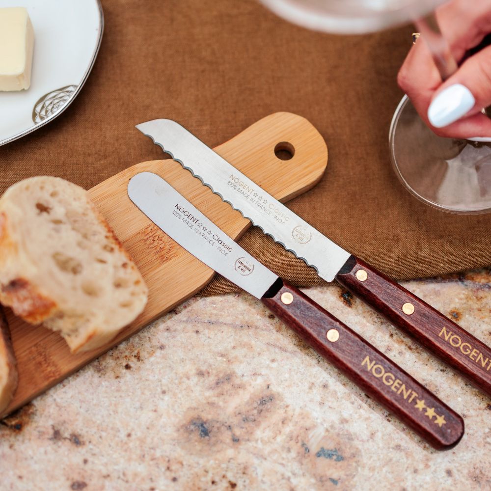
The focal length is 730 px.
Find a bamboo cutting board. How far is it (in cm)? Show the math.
Position in the image: (166, 252)
Edges: (6, 409), (306, 120)
Span in the image = √((306 - 6)² + (409 - 120)²) = 417 px
Real span ≈ 20.4 cm
Depth = focal length · real span / span in the image = 730 · 20.4 / 417 = 35.7 cm
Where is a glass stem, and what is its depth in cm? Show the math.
Position in the image: (437, 45)
Edges: (423, 17), (450, 75)
Span in the image = √((450 - 423)² + (75 - 17)²) = 64 px
Real span ≈ 2.5 cm
Depth = focal length · real span / span in the image = 730 · 2.5 / 64 = 28.5 cm
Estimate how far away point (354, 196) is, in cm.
38.0
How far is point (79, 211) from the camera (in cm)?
33.8
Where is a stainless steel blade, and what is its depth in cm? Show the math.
Position in the image: (247, 197)
Edges: (147, 122), (340, 268)
Span in the image = √((340 - 147)² + (268 - 122)²) = 242 px
Real span ≈ 12.0 cm
Depth = focal length · real span / span in the image = 730 · 12.0 / 242 = 36.2 cm
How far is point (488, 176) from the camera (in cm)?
36.8
